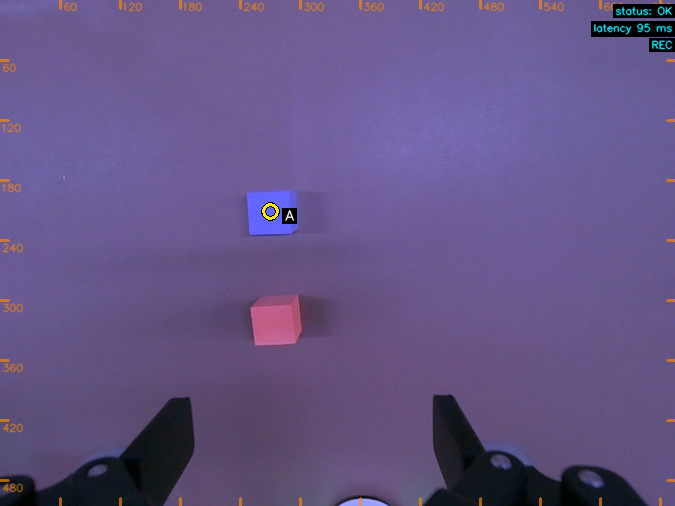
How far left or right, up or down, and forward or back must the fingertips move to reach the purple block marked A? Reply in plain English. The fingertips will meet the purple block marked A after a gripper-frame move of 83 millimetres to the left, 72 millimetres up and 422 millimetres forward.
